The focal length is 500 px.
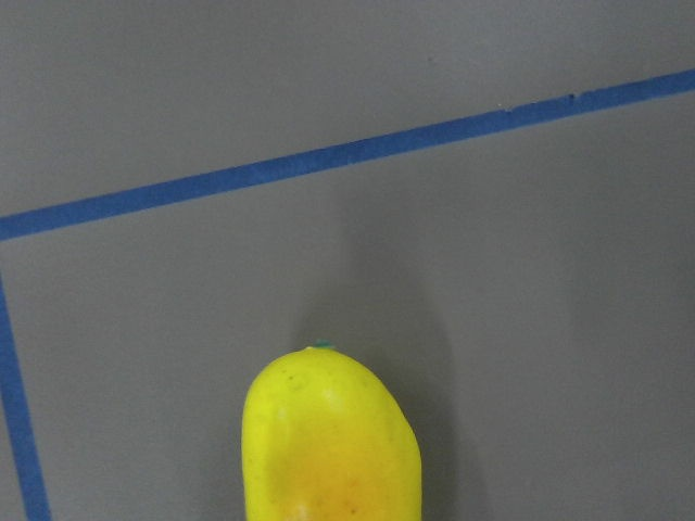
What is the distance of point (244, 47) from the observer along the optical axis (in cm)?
22.5

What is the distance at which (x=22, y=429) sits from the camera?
0.216 m

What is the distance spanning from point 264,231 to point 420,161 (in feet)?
0.254

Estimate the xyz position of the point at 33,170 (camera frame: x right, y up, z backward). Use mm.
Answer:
(-137, 40, -218)

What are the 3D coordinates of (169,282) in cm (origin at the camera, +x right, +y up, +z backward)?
(-7.8, -0.9, -22.1)

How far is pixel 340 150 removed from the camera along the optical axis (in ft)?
0.741

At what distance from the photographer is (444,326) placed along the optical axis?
22.8 cm

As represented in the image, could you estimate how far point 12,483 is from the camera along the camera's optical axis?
21.5 centimetres

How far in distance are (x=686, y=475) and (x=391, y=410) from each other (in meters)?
0.155

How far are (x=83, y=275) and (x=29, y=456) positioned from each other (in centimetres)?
8.1

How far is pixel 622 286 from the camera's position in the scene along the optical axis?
0.232 meters

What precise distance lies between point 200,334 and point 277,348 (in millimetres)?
34

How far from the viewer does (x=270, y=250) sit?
22.4 centimetres

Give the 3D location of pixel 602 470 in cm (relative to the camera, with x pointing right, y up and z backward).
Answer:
(11.6, -9.5, -23.0)

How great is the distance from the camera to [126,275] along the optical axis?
22.0 centimetres

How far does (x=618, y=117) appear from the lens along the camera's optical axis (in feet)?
0.764

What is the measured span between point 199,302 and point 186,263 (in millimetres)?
18

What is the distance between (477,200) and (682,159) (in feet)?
0.323
